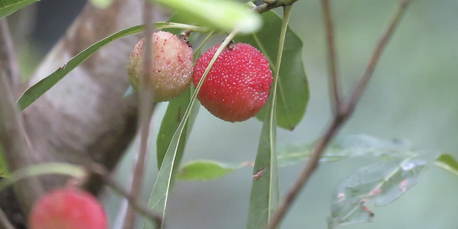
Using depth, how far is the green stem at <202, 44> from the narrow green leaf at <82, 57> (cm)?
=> Roughly 2.6 cm.
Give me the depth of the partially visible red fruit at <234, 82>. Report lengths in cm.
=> Estimated at 14.5 cm.
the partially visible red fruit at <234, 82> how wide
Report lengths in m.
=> I'd say 0.017 m.
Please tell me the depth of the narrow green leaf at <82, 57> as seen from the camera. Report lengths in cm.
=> About 14.6 cm from the camera.
